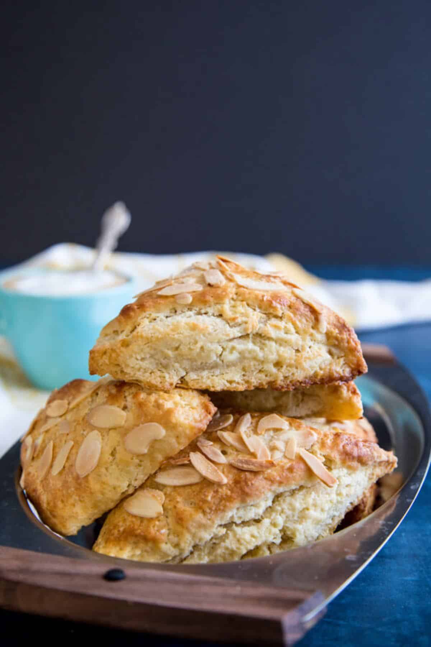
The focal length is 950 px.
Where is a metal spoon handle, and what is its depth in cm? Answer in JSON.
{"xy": [110, 232], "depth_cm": 59.1}
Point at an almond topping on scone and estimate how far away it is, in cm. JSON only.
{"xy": [88, 453], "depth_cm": 32.8}
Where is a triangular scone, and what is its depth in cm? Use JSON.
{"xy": [244, 491], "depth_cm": 31.6}
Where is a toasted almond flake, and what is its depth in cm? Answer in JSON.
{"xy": [257, 283], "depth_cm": 34.9}
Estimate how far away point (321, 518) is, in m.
0.323
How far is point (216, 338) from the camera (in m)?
0.327
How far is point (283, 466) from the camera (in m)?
0.322
